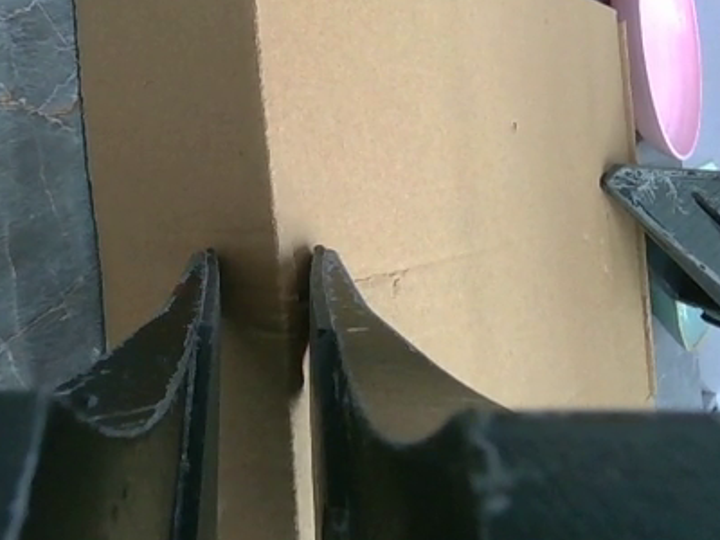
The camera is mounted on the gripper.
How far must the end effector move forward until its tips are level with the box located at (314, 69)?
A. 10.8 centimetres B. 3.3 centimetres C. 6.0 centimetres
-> B
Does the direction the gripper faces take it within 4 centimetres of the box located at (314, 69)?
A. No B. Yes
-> B
